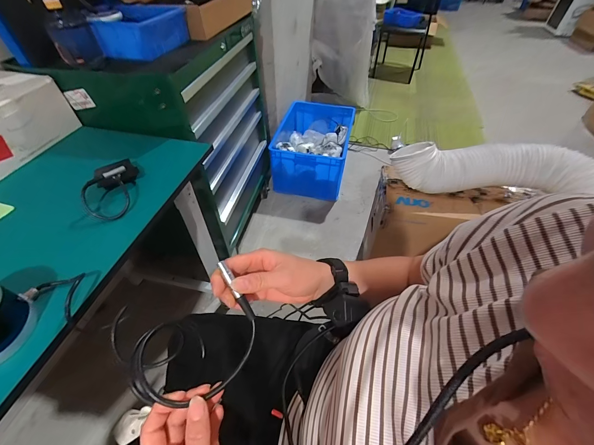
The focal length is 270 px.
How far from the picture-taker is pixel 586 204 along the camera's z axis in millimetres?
209

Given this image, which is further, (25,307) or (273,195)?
(273,195)

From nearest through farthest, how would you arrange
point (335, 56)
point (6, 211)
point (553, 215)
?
point (553, 215), point (6, 211), point (335, 56)

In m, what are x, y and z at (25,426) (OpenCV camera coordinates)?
(-0.894, 0.673, 0.899)

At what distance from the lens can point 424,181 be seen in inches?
36.36

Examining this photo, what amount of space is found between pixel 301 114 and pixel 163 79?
1.407m

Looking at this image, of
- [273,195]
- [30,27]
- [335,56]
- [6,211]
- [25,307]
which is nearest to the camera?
[25,307]

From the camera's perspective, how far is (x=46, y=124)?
66.7 cm

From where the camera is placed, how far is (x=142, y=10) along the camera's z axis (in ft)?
2.646

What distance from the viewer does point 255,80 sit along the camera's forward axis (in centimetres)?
126.2

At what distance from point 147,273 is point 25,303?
30.53 inches

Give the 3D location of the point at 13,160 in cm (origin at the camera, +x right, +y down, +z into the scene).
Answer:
(-64.3, -14.1, 61.9)

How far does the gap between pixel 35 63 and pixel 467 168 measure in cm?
124.7

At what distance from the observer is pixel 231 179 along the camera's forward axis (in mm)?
1377

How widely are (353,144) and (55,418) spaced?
2064 millimetres

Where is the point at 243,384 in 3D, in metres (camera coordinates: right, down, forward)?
(-0.097, 0.292, 0.494)

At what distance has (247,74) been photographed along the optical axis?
45.46 inches

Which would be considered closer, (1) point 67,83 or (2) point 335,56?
(1) point 67,83

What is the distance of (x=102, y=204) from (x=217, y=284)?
423 millimetres

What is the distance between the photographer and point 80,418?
3.024 ft

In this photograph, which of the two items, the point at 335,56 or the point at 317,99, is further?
the point at 317,99

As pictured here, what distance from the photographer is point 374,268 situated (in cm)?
40.7

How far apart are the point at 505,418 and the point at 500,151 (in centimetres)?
95.8
